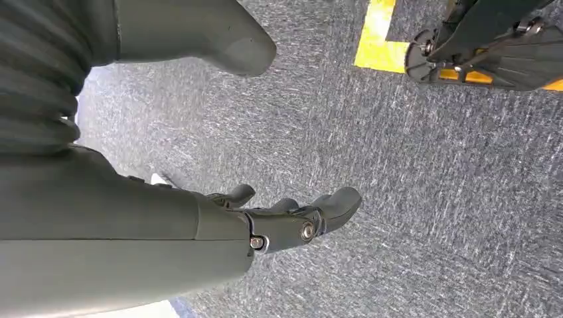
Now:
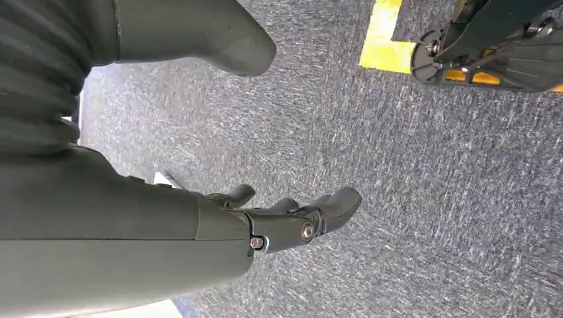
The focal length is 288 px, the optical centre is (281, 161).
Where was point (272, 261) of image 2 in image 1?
[270, 261]
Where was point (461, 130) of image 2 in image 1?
[454, 129]
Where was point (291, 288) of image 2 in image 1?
[289, 287]
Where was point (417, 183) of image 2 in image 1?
[412, 181]
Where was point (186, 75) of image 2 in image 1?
[183, 76]
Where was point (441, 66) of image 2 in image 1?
[434, 65]
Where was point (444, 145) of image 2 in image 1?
[438, 143]
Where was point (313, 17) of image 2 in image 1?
[309, 18]
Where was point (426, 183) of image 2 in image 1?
[421, 181]
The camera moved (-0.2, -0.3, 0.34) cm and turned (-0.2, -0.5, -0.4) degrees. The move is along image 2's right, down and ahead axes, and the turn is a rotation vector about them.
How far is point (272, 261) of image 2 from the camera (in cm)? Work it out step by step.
In image 1: (270, 261)
Lens distortion: small
Corrected for the turn = (270, 261) rotated by (0.2, 0.5, 0.4) degrees = (272, 260)
Parallax in y = 260 - 261 = -1 px, too small to triangulate
Depth by eye: about 89.9 cm
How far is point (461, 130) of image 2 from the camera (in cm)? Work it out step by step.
In image 1: (454, 129)
Lens distortion: small
Corrected for the turn = (454, 129) rotated by (0.2, 0.5, 0.4) degrees = (458, 129)
Parallax in x = 458 - 461 = -3 px, too small to triangulate
Depth by eye: about 52.6 cm
